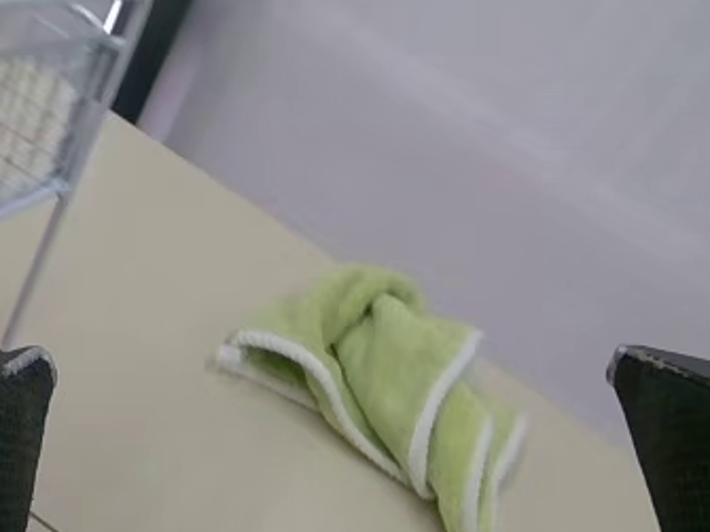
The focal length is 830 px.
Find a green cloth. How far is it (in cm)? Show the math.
Pixel: (352, 346)
Endpoints: (286, 299), (507, 470)
Size in pixels = √((507 - 286)² + (470 - 299)²) = 279 px
Real size ≈ 16.3 cm
Distance from the camera = focal length · real size / size in pixels = 830 · 16.3 / 279 = 48.5 cm
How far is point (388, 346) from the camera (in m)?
0.464
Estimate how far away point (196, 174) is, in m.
0.668
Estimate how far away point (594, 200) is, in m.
0.700
